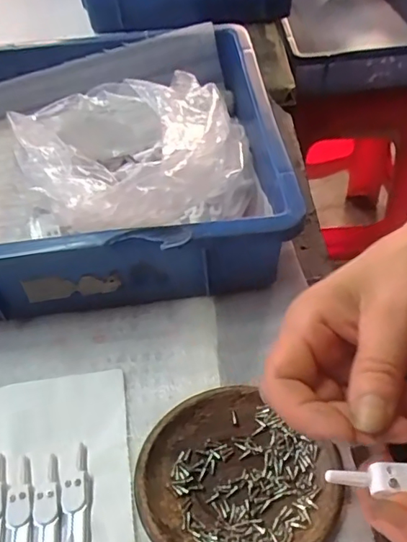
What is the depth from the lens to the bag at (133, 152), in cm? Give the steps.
Opposite edges: (21, 174), (246, 141)
Real size across the line of sight ≈ 17.5 cm
Apparent size = √((246 − 21)² + (174 − 141)²) = 227 px
Focal length ≈ 510 px
Depth = focal length × real size ÷ apparent size = 510 × 17.5 ÷ 227 = 39.3 cm
